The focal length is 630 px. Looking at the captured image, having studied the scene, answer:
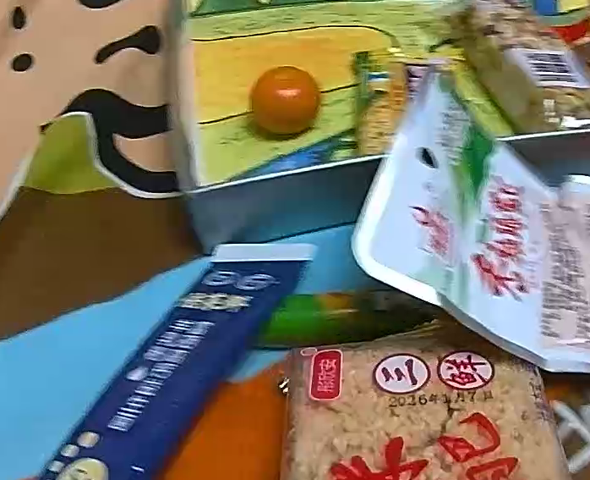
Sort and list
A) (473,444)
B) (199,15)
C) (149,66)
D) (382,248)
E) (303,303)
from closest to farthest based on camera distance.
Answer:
1. (473,444)
2. (382,248)
3. (303,303)
4. (149,66)
5. (199,15)

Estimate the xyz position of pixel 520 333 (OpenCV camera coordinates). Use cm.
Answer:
(6.5, 2.7, 17.2)

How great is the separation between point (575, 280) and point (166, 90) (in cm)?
23.5

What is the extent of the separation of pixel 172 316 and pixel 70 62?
0.662 ft

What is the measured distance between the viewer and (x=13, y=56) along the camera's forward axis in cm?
32.5

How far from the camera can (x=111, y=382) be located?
18.9cm

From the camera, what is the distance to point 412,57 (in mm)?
336

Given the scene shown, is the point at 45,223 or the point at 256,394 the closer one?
the point at 256,394

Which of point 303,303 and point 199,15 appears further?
point 199,15

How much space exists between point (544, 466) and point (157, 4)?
357 millimetres

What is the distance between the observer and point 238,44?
0.359 metres

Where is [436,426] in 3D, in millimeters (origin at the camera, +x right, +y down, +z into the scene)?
(35, 46, 147)

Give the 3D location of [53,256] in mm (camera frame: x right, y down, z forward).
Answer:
(-97, 2, 237)

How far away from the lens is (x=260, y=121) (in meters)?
0.289

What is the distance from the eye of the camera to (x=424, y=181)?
187 millimetres

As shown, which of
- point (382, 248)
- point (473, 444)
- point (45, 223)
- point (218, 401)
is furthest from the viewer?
point (45, 223)

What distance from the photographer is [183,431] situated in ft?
0.560

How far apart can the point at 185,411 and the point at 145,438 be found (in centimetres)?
1.4

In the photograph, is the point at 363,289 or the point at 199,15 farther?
the point at 199,15

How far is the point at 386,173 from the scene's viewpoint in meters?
0.183

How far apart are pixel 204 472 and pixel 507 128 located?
20.2 centimetres

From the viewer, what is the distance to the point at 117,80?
328mm

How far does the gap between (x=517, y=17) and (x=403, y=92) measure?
83mm
